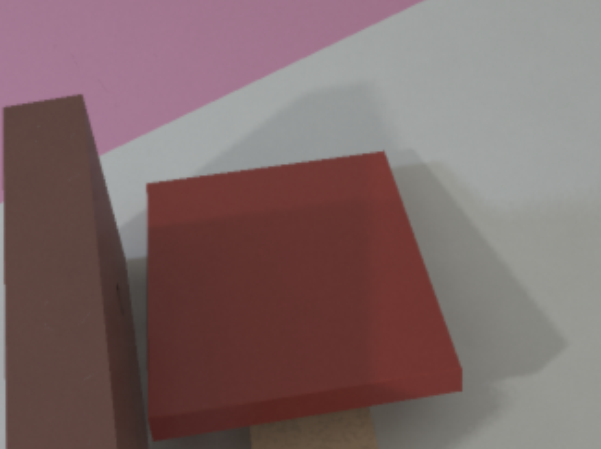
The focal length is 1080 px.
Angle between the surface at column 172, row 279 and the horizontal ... 9 degrees
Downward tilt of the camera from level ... 45 degrees
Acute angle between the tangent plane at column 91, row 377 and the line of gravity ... 90 degrees
